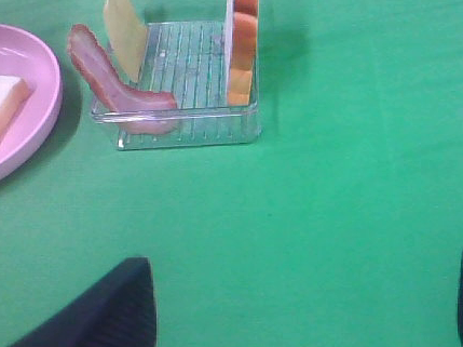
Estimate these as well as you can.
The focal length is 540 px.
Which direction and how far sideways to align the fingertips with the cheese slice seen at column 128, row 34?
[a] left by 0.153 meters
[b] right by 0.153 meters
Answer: [a] left by 0.153 meters
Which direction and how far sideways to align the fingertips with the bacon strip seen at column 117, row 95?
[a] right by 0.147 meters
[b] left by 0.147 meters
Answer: [b] left by 0.147 meters
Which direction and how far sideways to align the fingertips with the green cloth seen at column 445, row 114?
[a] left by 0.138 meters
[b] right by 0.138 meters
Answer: [b] right by 0.138 meters
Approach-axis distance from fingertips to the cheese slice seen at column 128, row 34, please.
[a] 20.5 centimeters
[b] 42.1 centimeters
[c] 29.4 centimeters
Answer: [b] 42.1 centimeters
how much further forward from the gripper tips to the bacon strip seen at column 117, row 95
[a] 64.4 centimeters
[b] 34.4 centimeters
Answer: [b] 34.4 centimeters
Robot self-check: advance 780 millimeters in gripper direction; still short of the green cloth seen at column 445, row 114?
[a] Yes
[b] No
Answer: [b] No
